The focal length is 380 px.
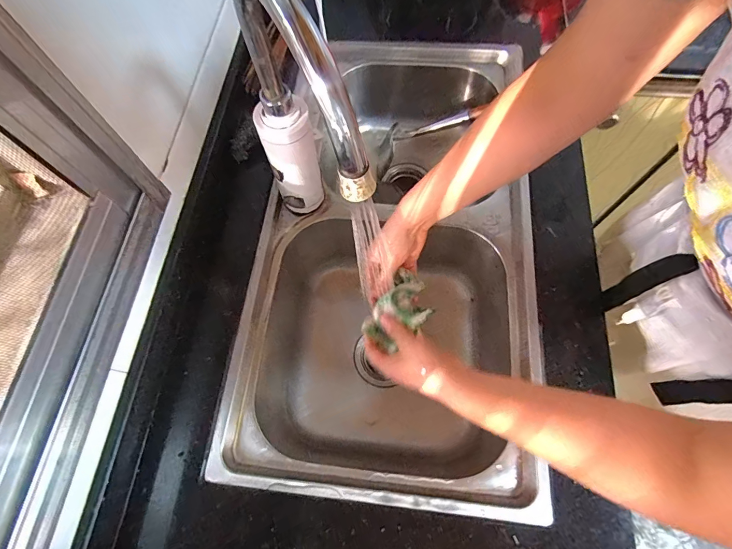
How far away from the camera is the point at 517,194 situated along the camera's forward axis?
0.570m

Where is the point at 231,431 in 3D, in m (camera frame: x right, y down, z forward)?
(-0.169, 0.197, 0.473)

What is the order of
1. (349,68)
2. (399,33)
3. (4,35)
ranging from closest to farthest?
(4,35), (349,68), (399,33)

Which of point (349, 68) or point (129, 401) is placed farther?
point (349, 68)

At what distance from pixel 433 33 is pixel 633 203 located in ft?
2.355

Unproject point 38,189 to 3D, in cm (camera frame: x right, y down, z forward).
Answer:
(-42.2, -10.9, 48.5)

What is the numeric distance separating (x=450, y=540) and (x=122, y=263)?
478mm

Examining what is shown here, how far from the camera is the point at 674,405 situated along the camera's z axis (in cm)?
48.5

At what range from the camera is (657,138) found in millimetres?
832

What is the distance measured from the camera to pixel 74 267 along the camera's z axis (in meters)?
0.366

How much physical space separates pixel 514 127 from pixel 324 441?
1.690ft

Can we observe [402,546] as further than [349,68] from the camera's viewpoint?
No

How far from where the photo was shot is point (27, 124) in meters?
0.333

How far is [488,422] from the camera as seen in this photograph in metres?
0.372

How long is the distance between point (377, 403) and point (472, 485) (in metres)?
0.239

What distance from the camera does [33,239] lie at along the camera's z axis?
18.60 inches

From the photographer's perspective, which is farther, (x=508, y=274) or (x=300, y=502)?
(x=508, y=274)

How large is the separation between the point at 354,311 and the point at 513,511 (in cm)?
42.2

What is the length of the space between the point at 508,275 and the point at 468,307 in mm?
151

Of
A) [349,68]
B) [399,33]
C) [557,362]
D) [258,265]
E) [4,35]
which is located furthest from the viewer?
[399,33]

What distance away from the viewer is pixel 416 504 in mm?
425

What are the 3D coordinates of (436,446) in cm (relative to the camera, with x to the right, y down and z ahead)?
(11.3, 27.4, 60.1)

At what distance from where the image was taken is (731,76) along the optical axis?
0.219m
